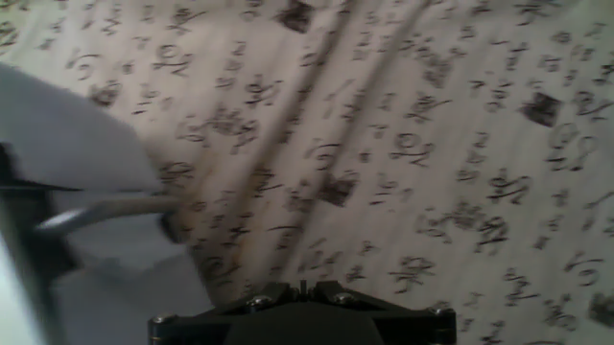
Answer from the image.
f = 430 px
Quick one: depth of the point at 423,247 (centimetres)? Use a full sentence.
The camera is separated from the point at 423,247 by 46.3 cm.
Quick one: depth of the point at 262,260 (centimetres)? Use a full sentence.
The camera is separated from the point at 262,260 by 46.4 cm.
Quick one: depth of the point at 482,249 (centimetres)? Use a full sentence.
The camera is separated from the point at 482,249 by 46.0 cm.
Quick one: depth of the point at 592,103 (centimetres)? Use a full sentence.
The camera is separated from the point at 592,103 by 46.3 cm.
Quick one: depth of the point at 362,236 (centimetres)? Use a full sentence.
The camera is separated from the point at 362,236 by 46.6 cm.
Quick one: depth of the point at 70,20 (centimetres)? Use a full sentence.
The camera is separated from the point at 70,20 by 49.1 cm.
